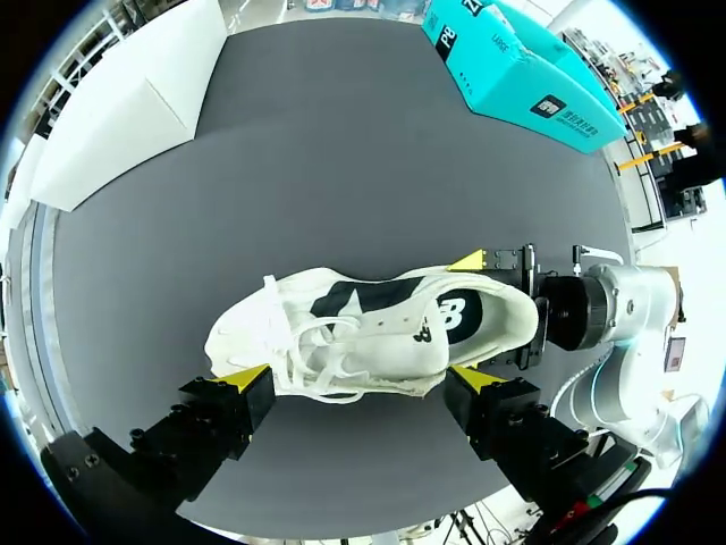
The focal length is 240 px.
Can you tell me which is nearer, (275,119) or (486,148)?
(275,119)

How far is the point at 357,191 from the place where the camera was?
0.820 ft

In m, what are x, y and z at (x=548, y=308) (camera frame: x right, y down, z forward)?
(0.193, 0.031, 0.190)

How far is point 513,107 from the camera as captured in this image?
0.242m

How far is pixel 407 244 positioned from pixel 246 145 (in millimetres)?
227

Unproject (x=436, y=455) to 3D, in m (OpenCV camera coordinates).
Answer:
(0.104, 0.245, 0.253)

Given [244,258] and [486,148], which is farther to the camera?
[486,148]

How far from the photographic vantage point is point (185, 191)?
0.224 metres

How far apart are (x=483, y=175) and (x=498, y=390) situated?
294mm

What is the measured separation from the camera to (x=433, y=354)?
0.144 metres

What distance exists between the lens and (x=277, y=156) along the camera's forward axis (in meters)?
0.240

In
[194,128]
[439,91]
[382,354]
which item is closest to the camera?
[382,354]

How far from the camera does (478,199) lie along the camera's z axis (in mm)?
269

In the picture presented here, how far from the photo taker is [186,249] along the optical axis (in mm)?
224

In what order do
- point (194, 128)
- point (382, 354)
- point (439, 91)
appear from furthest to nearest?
point (439, 91) > point (194, 128) > point (382, 354)

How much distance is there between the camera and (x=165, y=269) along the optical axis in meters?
0.219

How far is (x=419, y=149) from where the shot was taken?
10.27 inches

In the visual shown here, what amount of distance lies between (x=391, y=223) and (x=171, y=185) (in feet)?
0.939

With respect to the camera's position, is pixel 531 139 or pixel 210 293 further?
pixel 531 139

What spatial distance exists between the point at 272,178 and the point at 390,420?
1.015 ft

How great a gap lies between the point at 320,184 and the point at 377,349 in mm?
184

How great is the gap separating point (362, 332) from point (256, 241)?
15.5 cm

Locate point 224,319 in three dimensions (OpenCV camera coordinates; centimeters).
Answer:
(-12.0, 3.6, 18.3)
